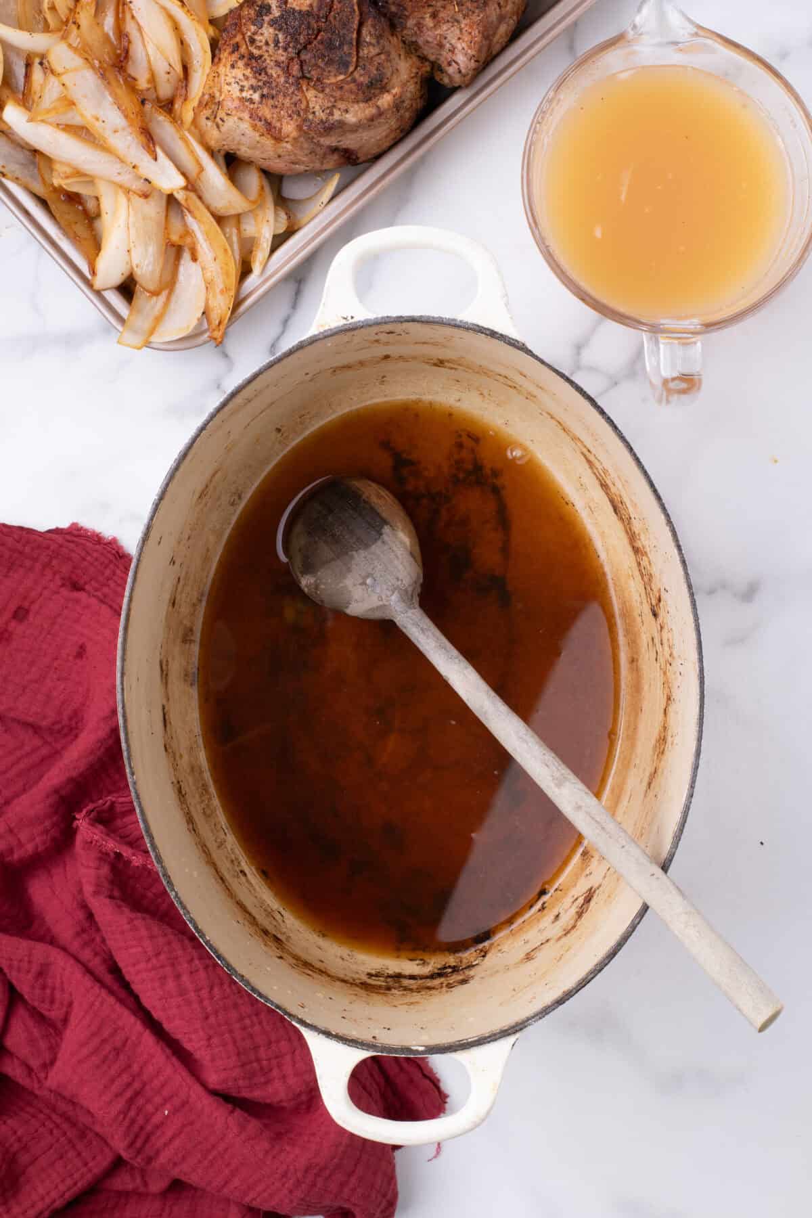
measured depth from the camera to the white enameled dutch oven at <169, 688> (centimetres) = 67.3
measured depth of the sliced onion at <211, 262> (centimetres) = 71.2
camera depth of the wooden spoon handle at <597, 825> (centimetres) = 60.2
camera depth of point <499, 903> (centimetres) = 68.3
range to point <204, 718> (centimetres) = 69.0
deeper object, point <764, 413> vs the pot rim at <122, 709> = point <764, 413>
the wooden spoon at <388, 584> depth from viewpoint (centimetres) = 65.7
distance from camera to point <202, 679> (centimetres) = 69.1
